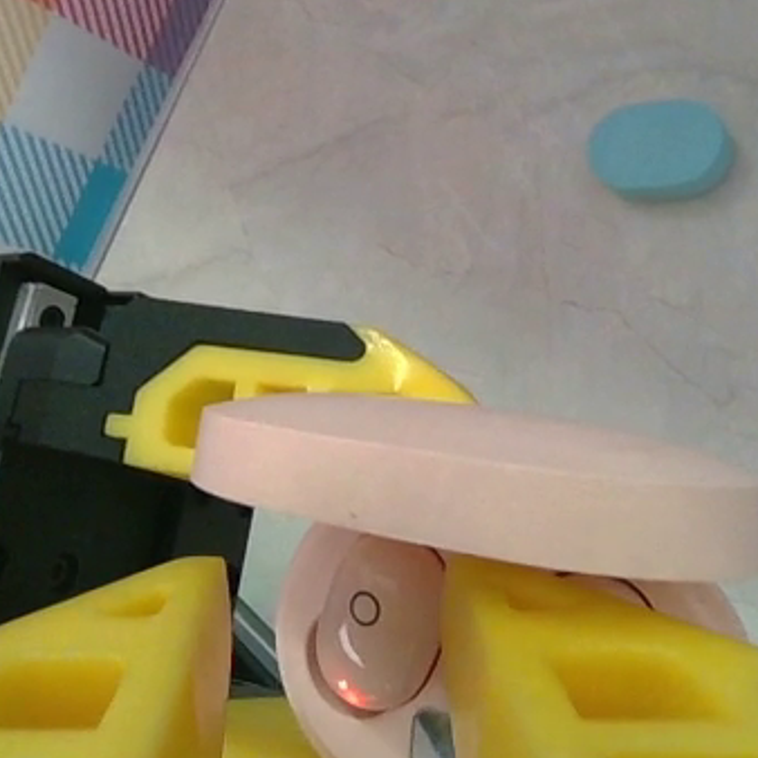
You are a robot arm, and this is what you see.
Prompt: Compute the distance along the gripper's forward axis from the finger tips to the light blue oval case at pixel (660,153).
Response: 0.296 meters.

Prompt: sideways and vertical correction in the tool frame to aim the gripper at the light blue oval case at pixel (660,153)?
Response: 0.144 meters to the right; 0.050 meters down.

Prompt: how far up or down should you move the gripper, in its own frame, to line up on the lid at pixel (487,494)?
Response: 0.024 meters up.

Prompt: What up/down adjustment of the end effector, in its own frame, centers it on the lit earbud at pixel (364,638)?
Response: 0.018 meters down.

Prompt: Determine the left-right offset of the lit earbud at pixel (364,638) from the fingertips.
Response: 0.004 meters to the right.

